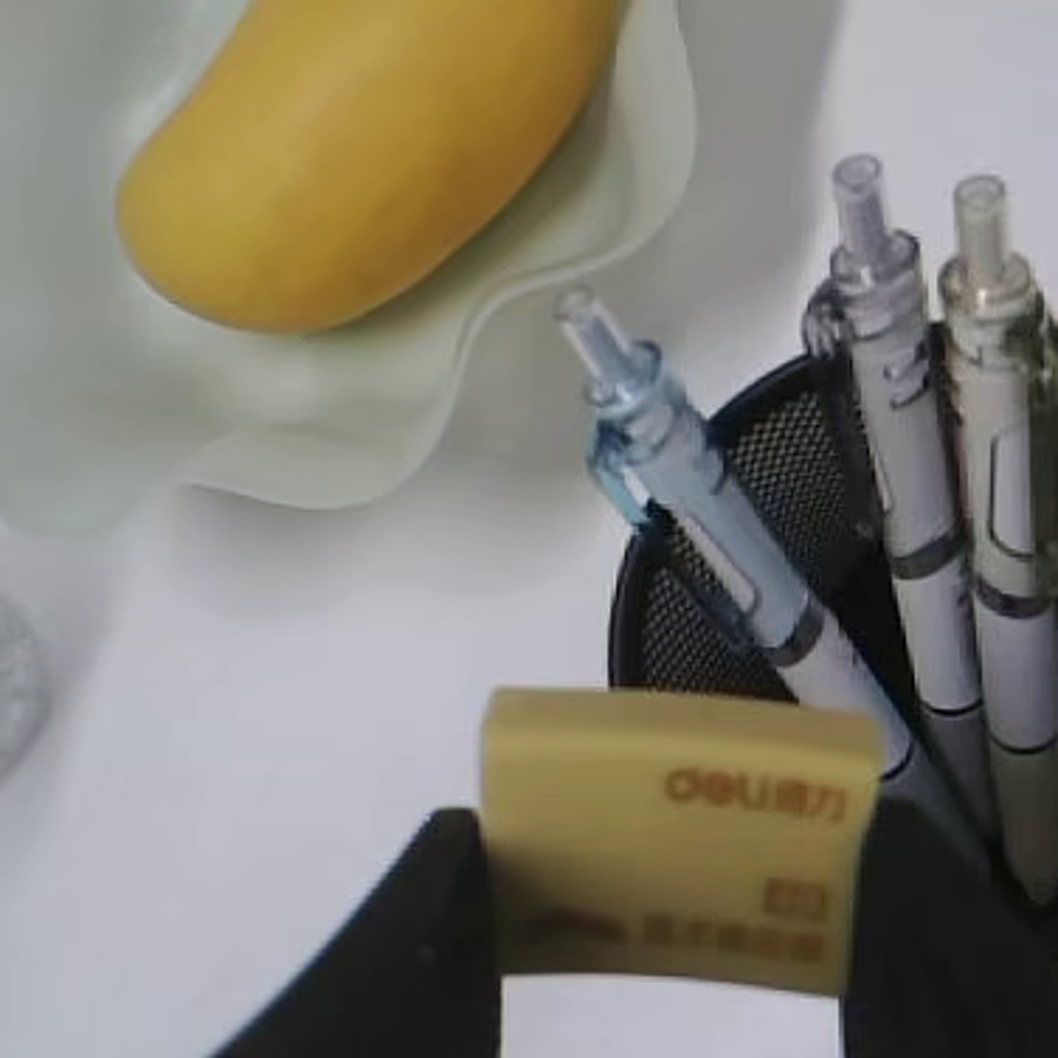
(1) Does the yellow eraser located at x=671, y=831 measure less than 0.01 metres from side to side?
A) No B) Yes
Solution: A
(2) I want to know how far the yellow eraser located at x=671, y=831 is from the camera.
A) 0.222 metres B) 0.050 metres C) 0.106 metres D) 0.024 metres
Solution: C
